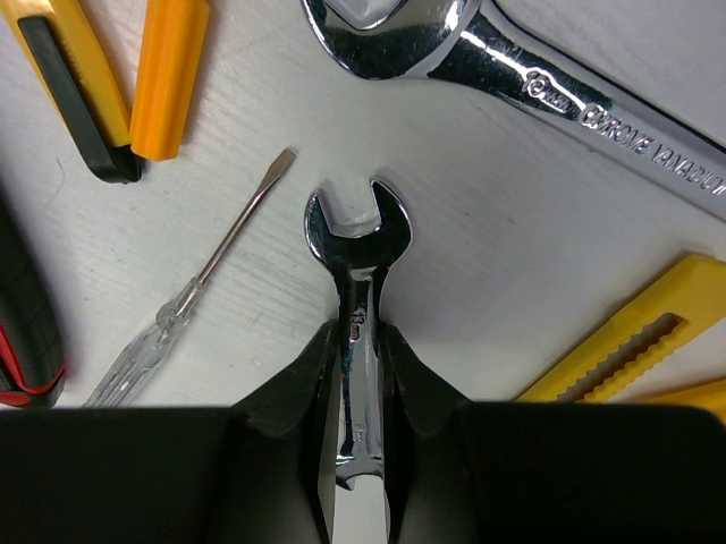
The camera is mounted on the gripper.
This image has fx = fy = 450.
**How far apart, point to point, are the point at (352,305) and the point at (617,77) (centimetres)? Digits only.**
8.9

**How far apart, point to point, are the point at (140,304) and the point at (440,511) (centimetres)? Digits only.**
12.7

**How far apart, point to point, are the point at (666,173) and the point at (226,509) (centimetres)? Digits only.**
12.0

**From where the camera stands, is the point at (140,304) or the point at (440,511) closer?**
point at (440,511)

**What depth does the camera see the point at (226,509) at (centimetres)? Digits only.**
4.0

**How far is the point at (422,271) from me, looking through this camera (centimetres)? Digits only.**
13.1

